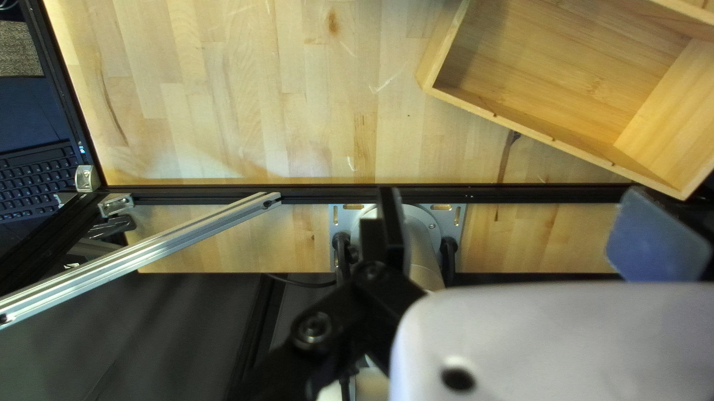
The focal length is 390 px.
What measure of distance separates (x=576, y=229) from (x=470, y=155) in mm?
204

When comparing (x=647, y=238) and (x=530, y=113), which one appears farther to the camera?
(x=530, y=113)

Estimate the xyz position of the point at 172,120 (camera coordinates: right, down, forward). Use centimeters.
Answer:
(-21.5, -9.0, 47.5)

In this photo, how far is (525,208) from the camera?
1.760 feet

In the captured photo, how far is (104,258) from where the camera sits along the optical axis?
0.388 metres

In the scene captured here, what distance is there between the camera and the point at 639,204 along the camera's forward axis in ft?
0.461

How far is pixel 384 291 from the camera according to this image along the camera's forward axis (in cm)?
10.7

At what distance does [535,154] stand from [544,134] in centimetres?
10.9

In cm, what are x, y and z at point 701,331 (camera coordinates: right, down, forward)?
(6.7, 2.6, 7.5)

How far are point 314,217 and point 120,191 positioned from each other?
254mm

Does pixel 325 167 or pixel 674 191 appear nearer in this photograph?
pixel 674 191

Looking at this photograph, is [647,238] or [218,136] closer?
[647,238]

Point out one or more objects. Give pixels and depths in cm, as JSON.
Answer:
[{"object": "metal bar", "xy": [149, 254], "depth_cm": 41.1}, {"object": "black rail", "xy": [320, 194], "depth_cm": 50.8}, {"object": "table", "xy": [298, 96], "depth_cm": 45.9}, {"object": "keyboard", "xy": [37, 178], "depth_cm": 71.7}, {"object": "wooden box", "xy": [522, 125], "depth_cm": 39.1}]

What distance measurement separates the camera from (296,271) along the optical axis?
0.595 m

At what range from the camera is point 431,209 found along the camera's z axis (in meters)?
0.525

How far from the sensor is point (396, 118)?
1.549 feet

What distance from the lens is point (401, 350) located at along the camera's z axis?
0.268ft

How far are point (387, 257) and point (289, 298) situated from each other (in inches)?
38.48
